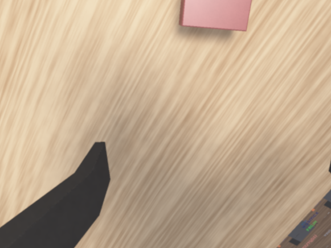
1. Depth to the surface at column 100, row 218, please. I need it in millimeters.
approx. 284 mm
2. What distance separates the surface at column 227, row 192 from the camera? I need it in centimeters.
approx. 27.4 cm
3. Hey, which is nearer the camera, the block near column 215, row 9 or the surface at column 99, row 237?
the block near column 215, row 9
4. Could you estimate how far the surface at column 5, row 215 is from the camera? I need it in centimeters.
approx. 28.1 cm
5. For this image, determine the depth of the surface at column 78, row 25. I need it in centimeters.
approx. 21.4 cm
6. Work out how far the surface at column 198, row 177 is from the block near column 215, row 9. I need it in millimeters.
approx. 156 mm
